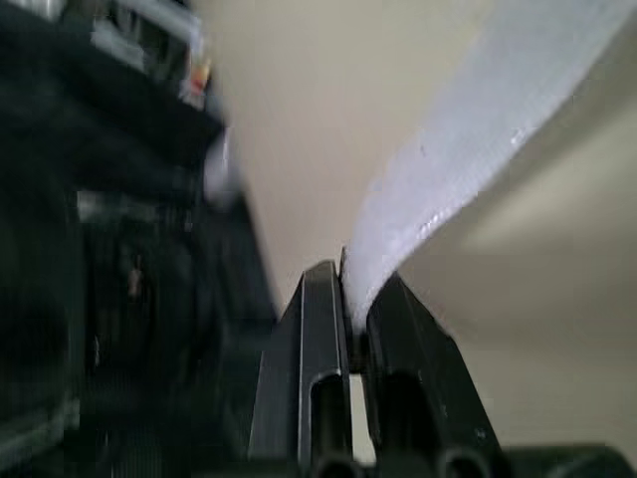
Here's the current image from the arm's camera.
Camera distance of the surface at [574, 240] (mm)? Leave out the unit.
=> 83
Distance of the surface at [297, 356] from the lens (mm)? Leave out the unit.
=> 65
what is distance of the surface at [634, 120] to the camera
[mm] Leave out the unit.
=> 79
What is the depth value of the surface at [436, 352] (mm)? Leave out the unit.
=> 66
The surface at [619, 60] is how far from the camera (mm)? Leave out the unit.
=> 73
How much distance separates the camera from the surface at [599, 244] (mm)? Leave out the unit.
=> 80
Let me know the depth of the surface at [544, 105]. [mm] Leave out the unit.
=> 75
